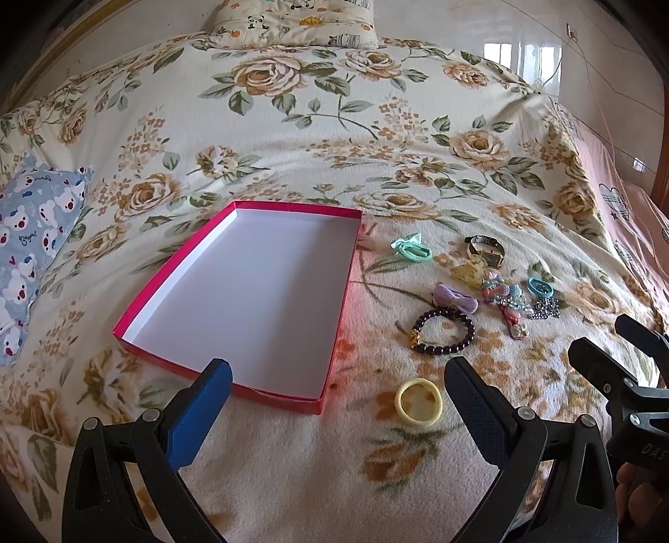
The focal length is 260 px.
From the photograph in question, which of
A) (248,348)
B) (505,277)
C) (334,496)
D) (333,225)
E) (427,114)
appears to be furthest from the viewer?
(427,114)

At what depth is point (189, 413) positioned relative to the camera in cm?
6.7

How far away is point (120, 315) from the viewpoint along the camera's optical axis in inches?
9.67

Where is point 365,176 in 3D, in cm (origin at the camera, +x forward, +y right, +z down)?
(50.0, 5.7, -22.4)

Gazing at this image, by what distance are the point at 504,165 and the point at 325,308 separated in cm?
65.4

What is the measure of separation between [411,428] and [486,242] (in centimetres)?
28.1

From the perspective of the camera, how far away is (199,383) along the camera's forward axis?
8.1 centimetres

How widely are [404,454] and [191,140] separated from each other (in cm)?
66.5

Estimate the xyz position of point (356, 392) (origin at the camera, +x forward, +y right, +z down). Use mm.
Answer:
(190, 14, 83)

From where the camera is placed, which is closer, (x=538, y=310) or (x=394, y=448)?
(x=394, y=448)

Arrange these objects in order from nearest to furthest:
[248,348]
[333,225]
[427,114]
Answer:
1. [248,348]
2. [333,225]
3. [427,114]

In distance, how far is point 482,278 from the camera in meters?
0.269

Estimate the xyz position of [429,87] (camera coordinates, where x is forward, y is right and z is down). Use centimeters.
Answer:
(50.6, 24.0, -52.0)

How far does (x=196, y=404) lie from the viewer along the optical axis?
73mm

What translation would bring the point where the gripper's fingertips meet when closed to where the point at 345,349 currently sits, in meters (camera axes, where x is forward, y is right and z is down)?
(0.091, 0.007, 0.020)

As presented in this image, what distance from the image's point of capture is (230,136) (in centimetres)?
48.2

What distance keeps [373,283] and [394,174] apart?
0.335 meters

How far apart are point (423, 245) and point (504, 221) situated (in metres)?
0.212

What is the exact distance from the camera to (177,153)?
1.514ft

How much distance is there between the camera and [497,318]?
23.6 cm

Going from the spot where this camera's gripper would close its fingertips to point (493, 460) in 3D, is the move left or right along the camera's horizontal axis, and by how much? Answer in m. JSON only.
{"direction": "right", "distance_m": 0.050}

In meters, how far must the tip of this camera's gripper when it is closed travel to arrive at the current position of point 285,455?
0.094

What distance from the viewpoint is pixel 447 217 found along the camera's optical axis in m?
0.383

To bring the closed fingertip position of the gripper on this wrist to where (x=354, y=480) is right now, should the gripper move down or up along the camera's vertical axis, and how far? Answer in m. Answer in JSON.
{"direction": "down", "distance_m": 0.095}

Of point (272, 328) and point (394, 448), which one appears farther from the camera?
point (272, 328)

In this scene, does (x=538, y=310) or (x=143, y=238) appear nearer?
(x=538, y=310)

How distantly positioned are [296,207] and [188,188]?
30.2 centimetres
